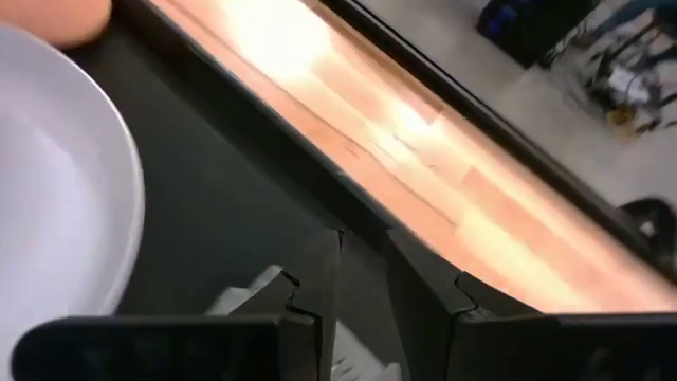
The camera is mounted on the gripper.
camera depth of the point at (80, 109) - 20.6 cm
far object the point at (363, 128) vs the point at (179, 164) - the point at (363, 128)
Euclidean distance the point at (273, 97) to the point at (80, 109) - 13.8 cm
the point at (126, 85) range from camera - 25.0 cm
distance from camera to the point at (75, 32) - 23.2 cm
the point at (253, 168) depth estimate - 25.5 cm
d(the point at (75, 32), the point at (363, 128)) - 22.7 cm
